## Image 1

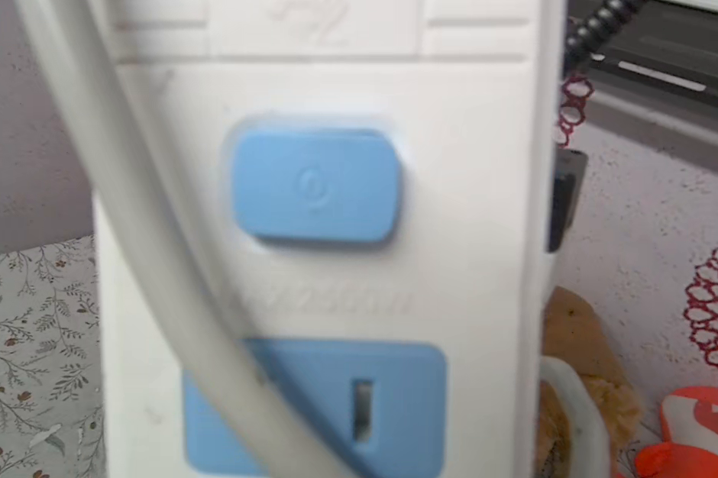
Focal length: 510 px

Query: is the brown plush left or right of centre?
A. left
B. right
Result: B
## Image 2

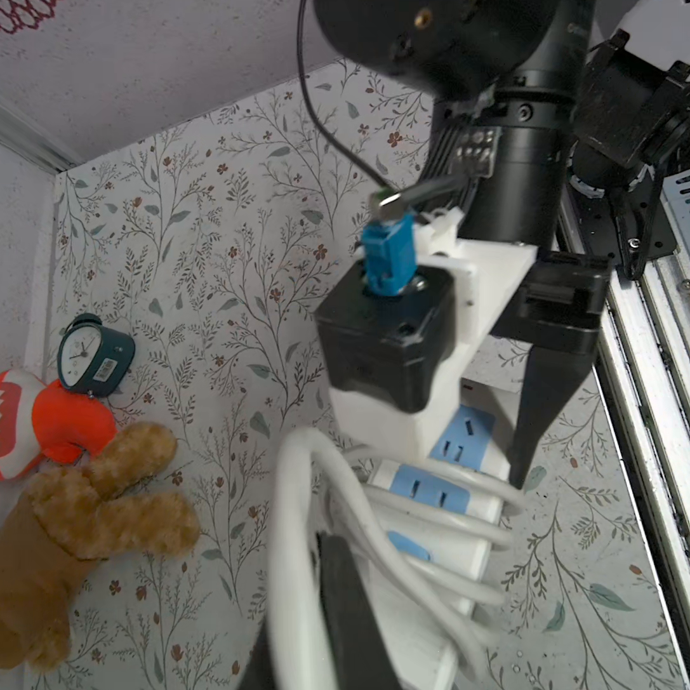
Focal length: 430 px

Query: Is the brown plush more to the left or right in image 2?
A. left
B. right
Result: A
